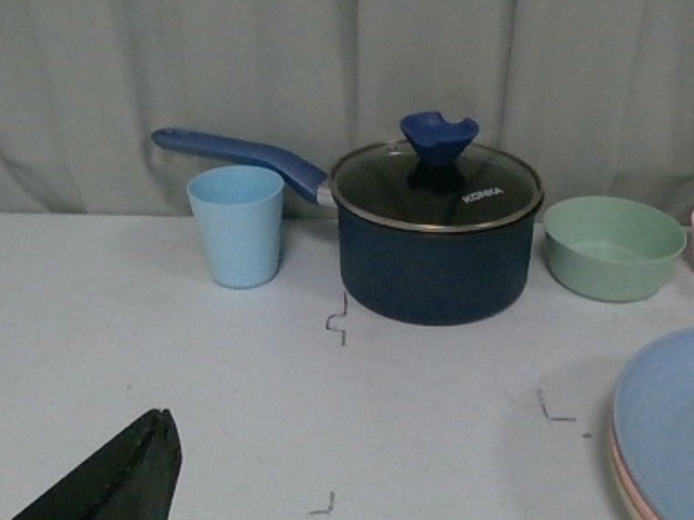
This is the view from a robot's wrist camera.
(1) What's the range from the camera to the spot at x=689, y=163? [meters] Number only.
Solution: 0.653
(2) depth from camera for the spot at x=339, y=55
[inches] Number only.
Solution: 23.7
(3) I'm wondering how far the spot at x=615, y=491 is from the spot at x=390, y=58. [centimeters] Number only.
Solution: 37.3
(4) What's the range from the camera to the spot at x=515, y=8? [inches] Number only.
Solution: 22.6
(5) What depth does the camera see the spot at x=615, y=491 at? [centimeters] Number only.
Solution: 41.1
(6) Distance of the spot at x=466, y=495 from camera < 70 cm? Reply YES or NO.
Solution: YES
